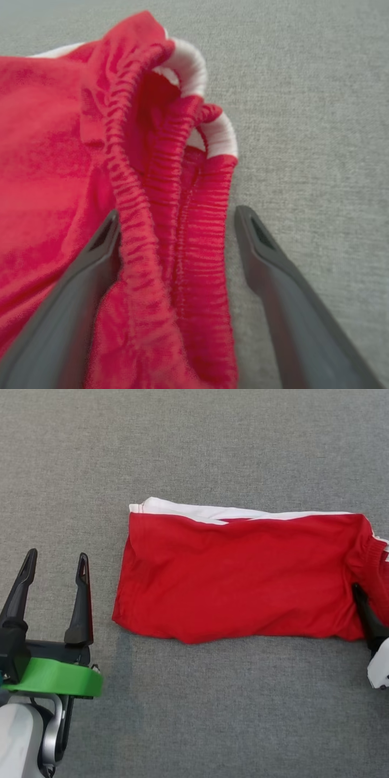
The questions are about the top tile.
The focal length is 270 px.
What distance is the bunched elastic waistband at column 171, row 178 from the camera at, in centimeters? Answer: 9.6 cm
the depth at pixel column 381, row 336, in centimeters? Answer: 8.0 cm
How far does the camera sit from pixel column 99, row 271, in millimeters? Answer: 78 mm
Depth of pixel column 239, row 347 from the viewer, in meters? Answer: 0.082 m
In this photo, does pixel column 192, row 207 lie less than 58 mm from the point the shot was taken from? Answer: nope
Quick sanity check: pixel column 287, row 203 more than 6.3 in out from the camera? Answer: nope
